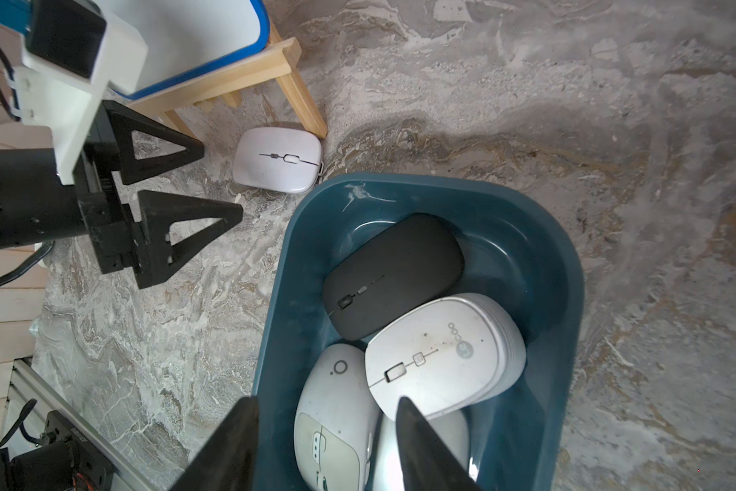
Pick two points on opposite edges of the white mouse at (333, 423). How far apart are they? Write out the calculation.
Physical size: about 6.1 cm
Edge pixels: (295, 417), (374, 431)
Size in pixels = sqrt((374 - 295)^2 + (431 - 417)^2) = 80 px
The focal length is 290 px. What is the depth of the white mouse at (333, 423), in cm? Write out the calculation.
Depth = focal length * physical size / size in pixels = 290 * 6.1 / 80 = 22.1 cm
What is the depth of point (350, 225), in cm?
23.9
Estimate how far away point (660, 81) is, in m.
0.168
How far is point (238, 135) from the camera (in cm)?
34.1
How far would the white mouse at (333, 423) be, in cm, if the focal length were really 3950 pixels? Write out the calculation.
Depth = focal length * physical size / size in pixels = 3950 * 6.1 / 80 = 301.2 cm
